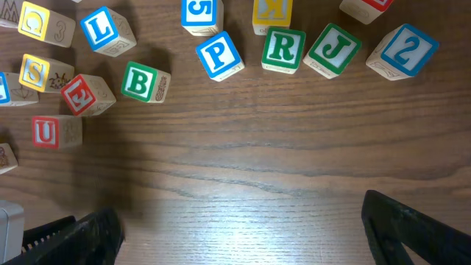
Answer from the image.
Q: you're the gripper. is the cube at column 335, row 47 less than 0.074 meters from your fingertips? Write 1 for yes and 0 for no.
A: 0
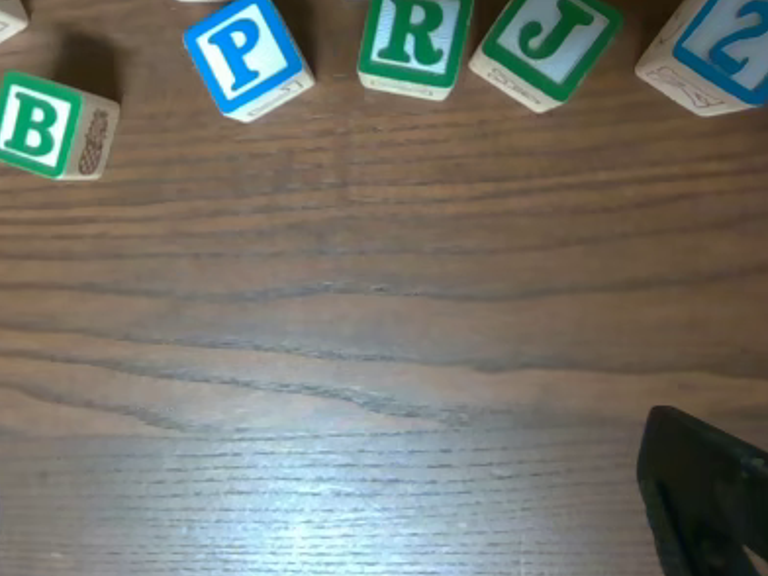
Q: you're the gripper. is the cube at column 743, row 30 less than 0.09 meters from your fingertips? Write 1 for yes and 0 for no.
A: 0
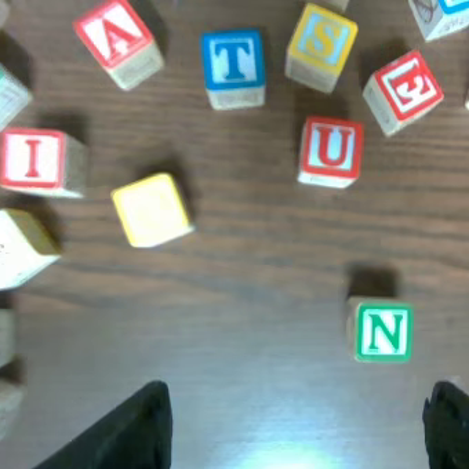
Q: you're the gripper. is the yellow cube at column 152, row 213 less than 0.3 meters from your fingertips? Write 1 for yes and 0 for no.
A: 1
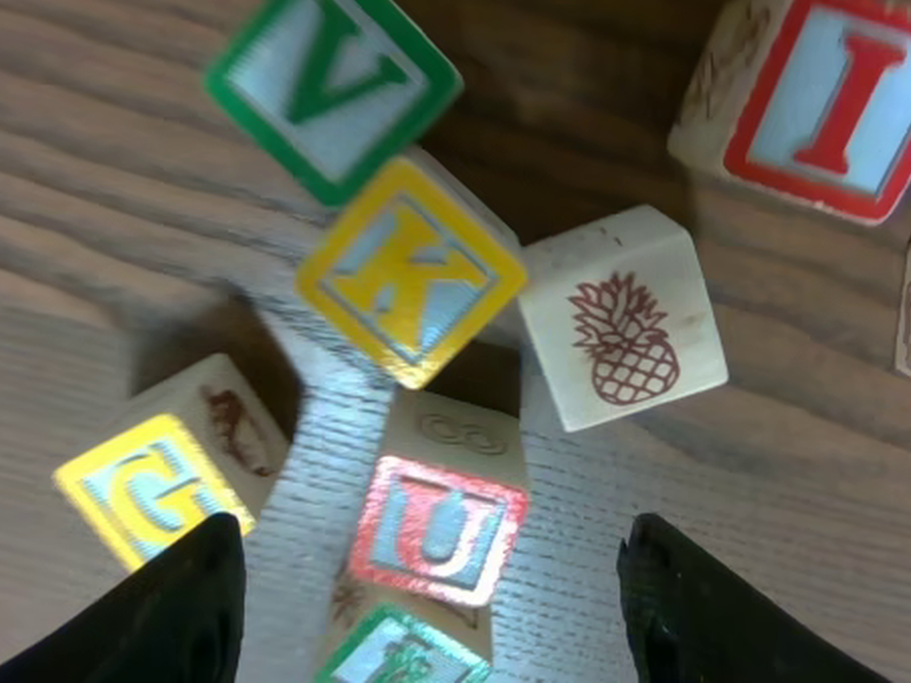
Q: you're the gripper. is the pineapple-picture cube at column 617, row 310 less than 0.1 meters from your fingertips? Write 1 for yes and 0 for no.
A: 1
